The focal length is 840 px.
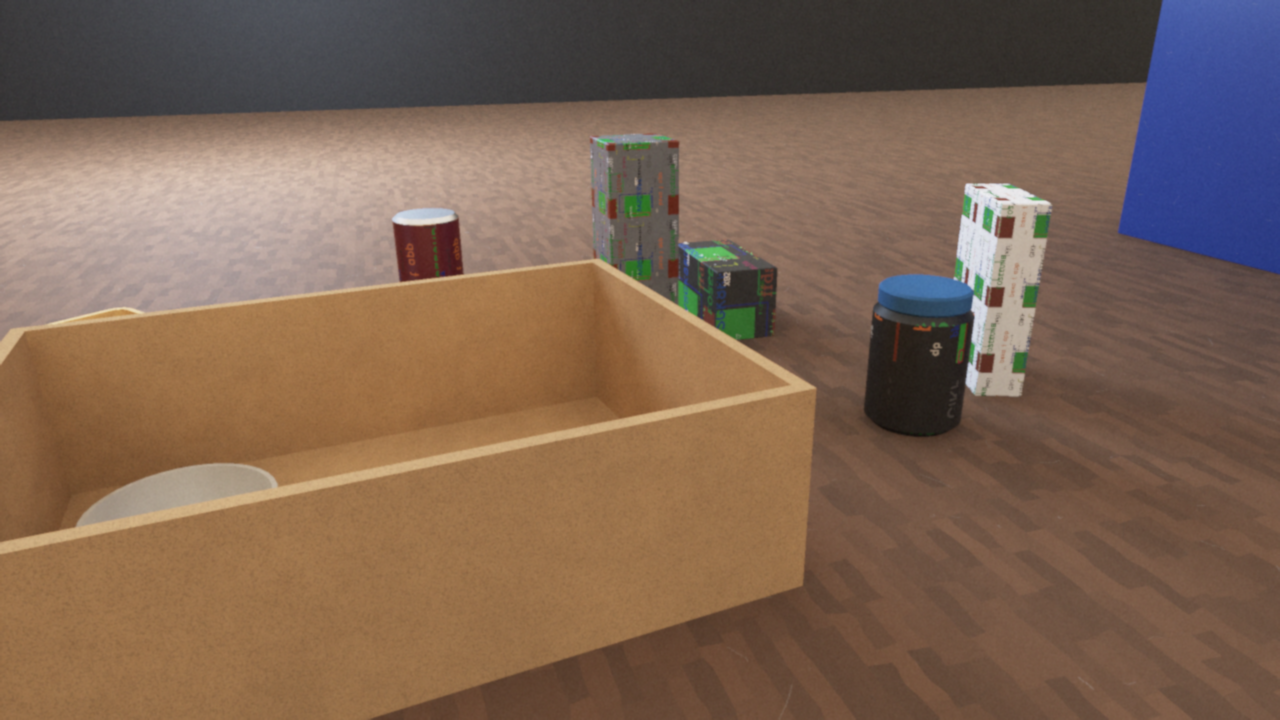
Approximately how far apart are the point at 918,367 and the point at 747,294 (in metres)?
0.251

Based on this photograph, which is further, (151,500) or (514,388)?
(514,388)

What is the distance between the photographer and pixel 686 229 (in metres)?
1.346

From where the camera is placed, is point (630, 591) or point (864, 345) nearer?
point (630, 591)

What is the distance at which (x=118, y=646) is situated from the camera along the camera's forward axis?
0.326 metres

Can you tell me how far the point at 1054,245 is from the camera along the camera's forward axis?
1.218m

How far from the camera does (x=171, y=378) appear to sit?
574 mm

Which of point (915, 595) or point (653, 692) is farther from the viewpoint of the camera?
point (915, 595)

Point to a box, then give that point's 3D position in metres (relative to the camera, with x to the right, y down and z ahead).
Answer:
[728,288], at (0.087, -0.070, 0.832)

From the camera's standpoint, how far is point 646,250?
2.541ft

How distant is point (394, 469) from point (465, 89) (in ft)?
12.443

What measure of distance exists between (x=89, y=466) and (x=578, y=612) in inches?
14.95

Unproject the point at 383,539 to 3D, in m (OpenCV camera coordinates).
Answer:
(-0.109, 0.076, 0.358)

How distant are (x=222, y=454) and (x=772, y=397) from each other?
412 millimetres

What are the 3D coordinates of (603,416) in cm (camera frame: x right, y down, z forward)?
(-2.9, 4.5, 68.0)

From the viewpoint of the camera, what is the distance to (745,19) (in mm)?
4130

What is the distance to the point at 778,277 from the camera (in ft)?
3.523

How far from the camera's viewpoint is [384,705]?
0.385 meters
